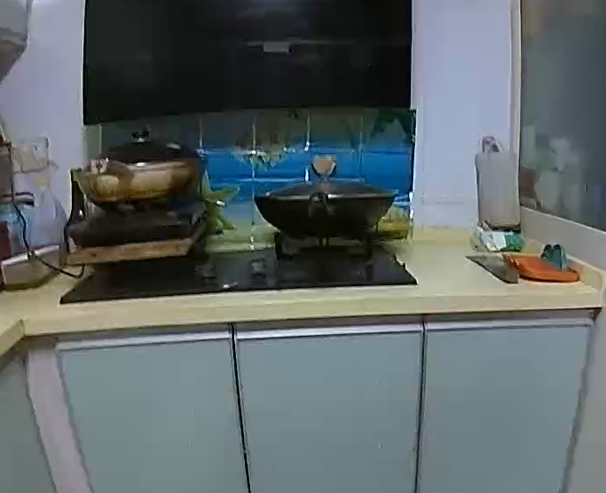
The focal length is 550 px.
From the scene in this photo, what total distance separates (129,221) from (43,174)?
535mm

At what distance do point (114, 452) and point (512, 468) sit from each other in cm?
88.4

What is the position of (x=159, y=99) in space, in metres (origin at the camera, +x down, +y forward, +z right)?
(-0.389, 1.345, -0.368)

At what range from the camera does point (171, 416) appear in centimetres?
103.4

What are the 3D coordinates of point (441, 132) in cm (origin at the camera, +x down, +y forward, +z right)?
(-33.4, 150.7, 38.1)

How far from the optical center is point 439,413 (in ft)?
3.47

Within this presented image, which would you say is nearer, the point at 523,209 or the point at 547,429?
the point at 547,429

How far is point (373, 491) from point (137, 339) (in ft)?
1.94

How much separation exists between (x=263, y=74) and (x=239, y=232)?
0.45m

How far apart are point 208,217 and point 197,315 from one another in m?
0.56

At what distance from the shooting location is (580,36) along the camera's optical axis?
1.10m

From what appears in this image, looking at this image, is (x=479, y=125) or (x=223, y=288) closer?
(x=223, y=288)

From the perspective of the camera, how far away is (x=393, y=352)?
1027 millimetres

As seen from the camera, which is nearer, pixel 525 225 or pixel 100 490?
pixel 100 490

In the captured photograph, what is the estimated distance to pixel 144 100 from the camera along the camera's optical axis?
134.4 cm

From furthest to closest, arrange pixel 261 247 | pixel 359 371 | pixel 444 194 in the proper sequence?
pixel 444 194
pixel 261 247
pixel 359 371

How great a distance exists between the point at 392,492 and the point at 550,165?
35.33 inches

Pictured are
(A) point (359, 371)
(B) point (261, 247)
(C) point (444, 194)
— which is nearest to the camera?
(A) point (359, 371)

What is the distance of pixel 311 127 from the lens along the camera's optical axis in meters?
1.49

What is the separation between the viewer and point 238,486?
1.07m

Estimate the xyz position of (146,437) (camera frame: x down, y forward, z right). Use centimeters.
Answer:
(37.5, 104.1, -32.8)

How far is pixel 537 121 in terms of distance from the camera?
136.8 centimetres

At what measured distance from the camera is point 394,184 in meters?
1.53
